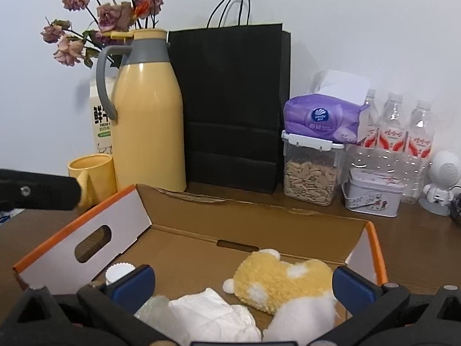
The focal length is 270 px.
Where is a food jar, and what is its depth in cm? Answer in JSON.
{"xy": [314, 162], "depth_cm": 47.2}
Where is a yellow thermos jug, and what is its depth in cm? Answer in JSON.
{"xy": [144, 107], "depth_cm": 40.4}
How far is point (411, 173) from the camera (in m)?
0.495
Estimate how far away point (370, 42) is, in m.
0.454
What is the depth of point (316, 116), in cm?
43.2
